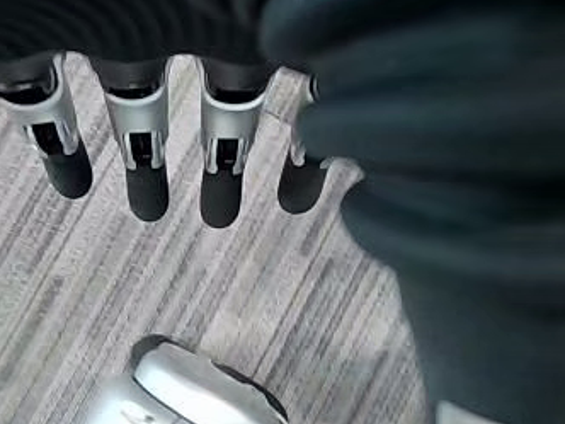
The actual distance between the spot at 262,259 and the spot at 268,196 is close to 6.6 centimeters.
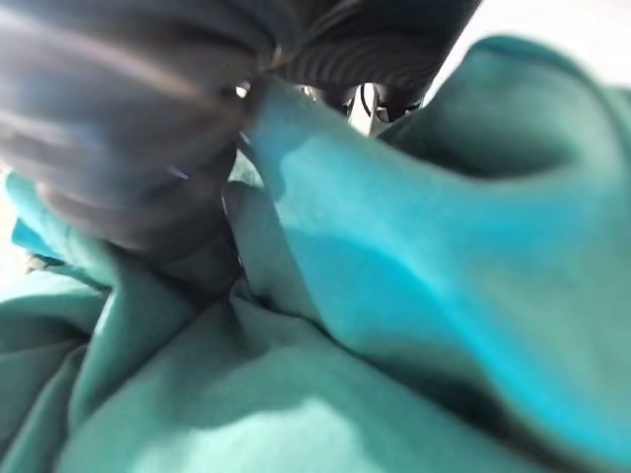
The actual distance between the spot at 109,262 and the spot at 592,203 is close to 8.6 centimeters.
